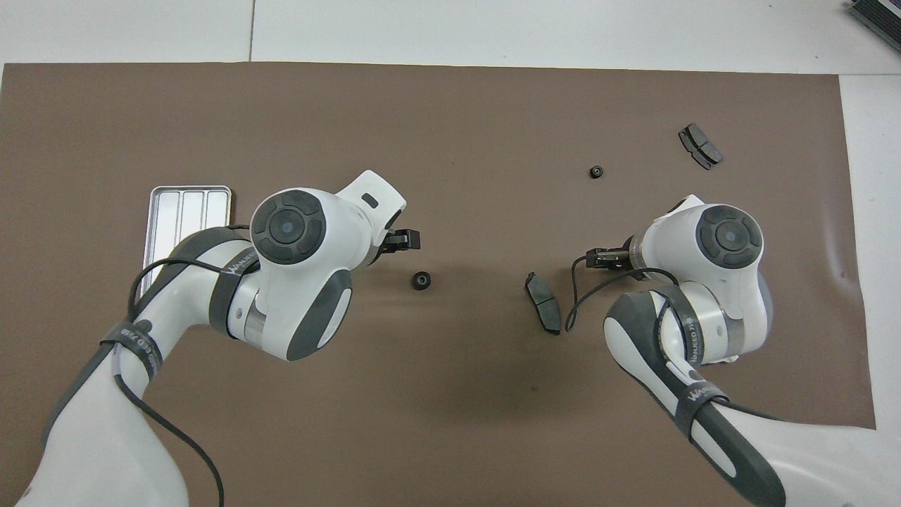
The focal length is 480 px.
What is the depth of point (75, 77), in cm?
93.1
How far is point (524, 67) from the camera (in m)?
0.930
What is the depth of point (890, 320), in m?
0.868
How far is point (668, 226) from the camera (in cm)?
57.5
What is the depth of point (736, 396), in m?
0.853
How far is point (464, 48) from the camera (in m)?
0.941
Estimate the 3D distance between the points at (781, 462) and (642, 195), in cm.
57.5
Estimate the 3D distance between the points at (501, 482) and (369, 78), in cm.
77.3
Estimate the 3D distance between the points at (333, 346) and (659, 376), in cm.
55.4
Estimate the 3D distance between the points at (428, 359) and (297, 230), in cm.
47.2
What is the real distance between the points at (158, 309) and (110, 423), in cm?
11.6
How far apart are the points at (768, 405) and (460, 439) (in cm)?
54.7
